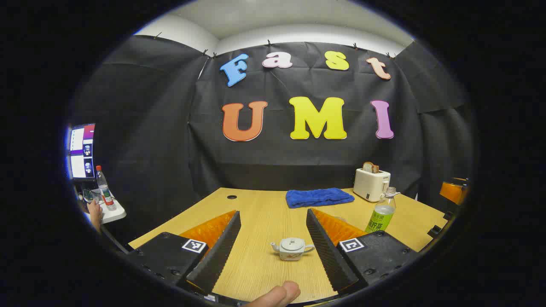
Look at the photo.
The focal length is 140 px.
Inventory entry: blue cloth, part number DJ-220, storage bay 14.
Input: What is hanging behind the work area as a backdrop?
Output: Black sheeting with large colourful letters on it hangs behind the work area.
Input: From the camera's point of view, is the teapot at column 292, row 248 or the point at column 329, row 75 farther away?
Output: The point at column 329, row 75.
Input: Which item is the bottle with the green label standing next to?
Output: The toaster
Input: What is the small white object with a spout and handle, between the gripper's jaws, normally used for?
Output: It is normally used for brewing and pouring tea.
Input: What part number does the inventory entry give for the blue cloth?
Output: The part number given for the blue cloth is DJ-220.
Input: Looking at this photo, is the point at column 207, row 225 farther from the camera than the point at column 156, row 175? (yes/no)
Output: No.
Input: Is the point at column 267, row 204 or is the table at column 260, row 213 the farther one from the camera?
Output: The point at column 267, row 204.
